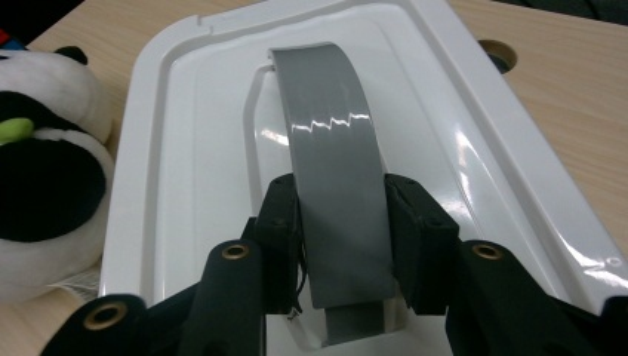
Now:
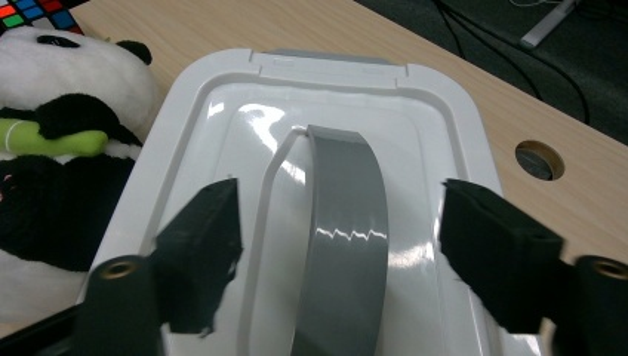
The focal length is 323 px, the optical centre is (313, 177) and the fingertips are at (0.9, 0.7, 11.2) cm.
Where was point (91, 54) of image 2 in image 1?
[19, 61]
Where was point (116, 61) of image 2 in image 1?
[45, 63]
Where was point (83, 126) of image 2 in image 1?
[6, 117]
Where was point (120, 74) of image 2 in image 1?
[50, 73]
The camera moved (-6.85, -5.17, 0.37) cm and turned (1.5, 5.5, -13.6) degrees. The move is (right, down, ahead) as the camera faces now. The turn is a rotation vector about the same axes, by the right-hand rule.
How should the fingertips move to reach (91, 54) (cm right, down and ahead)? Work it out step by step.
Match in image 1: (19, 61)
Lens distortion: small
Without the rotation = (19, 61) rotated by (-1.5, -5.5, 13.6) degrees = (1, -15)
Disparity in x = 1 − 91 = -90 px
Pixels from centre = 1 − 313 = -312 px
Depth = (focal length × move right − pixels from centre × move ahead) / disparity = (323 × (-6.85) − (-312) × 0.37) / (-90) = (-2212.55 − (-115.44)) / (-90) = -2097.11 / (-90) = 23.3 cm
Right of the camera ≈ -16.2 cm
Down from the camera ≈ -9.0 cm
From the fingertips = (right, down, depth) − fingertips = (-16.2, -9.0, 23.3) − (0.9, 0.7, 11.2) = (-17.1, -9.7, 12.1) cm
Between the fingers? no
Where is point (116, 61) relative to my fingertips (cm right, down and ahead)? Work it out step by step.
Match in image 1: (45, 63)
Lens distortion: small
Without the rotation = (45, 63) rotated by (-1.5, -5.5, 13.6) degrees = (29, -5)
Disparity in x = 29 − 116 = -87 px
Pixels from centre = 29 − 313 = -284 px
Depth = (focal length × move right − pixels from centre × move ahead) / disparity = (323 × (-6.85) − (-284) × 0.37) / (-87) = (-2212.55 − (-105.08)) / (-87) = -2107.47 / (-87) = 24.2 cm
Right of the camera ≈ -15.0 cm
Down from the camera ≈ -8.8 cm
From the fingertips = (right, down, depth) − fingertips = (-15.0, -8.8, 24.2) − (0.9, 0.7, 11.2) = (-15.9, -9.5, 13.0) cm
Between the fingers? no
